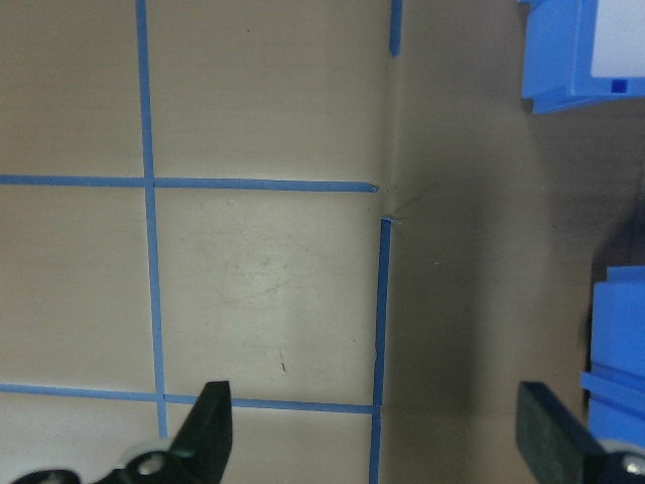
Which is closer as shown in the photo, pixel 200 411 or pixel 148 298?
pixel 200 411

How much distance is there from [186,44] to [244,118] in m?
0.088

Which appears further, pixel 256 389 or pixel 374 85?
pixel 256 389

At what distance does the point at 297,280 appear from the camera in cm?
48.3

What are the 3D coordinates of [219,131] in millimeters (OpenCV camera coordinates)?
(-106, -110, 461)

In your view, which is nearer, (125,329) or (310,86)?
(310,86)

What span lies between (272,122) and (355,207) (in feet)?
0.380

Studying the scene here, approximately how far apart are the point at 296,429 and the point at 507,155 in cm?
36.0

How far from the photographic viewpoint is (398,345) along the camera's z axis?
0.487 m

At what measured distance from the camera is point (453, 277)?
46.9 cm

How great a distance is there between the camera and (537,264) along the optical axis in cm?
46.0

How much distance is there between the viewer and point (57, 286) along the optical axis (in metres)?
0.506

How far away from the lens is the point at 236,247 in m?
0.482

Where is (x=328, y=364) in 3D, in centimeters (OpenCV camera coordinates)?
(0.1, 13.0, 49.7)

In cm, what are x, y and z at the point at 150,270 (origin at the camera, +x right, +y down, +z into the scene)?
(-18.6, 3.0, 49.4)

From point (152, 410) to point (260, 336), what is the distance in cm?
15.6

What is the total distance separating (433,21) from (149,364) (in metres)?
0.455

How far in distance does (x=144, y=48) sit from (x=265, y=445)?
1.423 feet

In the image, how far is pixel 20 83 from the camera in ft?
1.537

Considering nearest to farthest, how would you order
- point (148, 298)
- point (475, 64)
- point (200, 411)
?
1. point (200, 411)
2. point (475, 64)
3. point (148, 298)

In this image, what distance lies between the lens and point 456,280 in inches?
18.49

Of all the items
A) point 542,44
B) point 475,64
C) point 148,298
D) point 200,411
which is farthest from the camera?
point 148,298

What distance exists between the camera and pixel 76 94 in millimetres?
466
